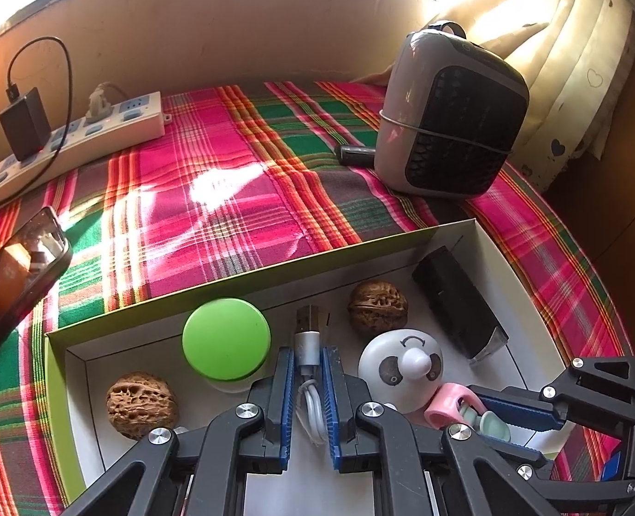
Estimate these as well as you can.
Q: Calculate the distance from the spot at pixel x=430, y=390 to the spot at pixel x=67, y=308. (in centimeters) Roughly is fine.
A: 20
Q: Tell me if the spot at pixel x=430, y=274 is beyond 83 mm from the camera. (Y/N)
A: Y
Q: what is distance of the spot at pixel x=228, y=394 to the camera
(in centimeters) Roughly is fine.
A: 11
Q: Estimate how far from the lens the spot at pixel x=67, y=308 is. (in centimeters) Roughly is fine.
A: 11
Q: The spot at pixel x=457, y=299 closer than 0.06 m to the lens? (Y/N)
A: N
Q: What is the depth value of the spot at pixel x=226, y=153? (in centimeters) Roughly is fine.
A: 22
